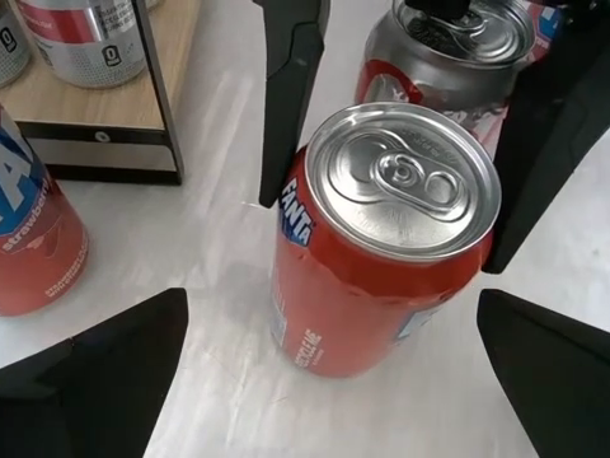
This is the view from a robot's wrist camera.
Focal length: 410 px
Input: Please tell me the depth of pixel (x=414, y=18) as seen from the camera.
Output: Close to 6 inches.
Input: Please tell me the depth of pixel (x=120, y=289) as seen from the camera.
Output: Close to 8 inches.
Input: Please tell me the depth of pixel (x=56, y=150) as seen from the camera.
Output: Close to 9 inches.
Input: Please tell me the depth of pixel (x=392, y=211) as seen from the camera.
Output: Close to 4 inches.
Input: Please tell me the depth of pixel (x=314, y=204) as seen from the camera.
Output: Close to 4 inches.
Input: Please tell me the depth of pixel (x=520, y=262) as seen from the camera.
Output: Close to 10 inches.
